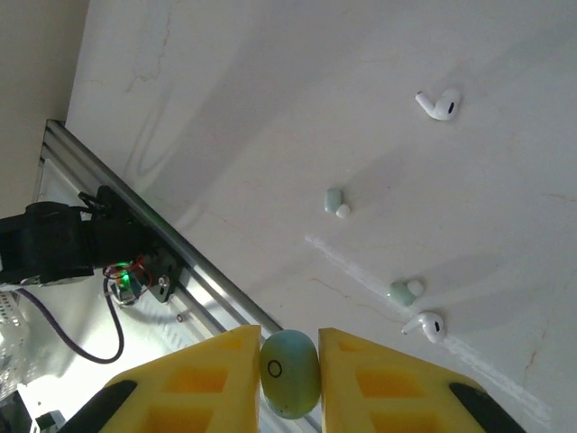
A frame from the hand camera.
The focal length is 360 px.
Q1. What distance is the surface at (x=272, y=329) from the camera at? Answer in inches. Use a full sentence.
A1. From the viewpoint of this photo, the surface at (x=272, y=329) is 14.2 inches away.

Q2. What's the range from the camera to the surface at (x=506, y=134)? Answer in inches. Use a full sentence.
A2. The camera sees the surface at (x=506, y=134) at a depth of 9.2 inches.

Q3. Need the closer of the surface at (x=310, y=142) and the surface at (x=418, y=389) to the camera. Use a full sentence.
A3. Of the surface at (x=310, y=142) and the surface at (x=418, y=389), the shallower in depth is the surface at (x=418, y=389).

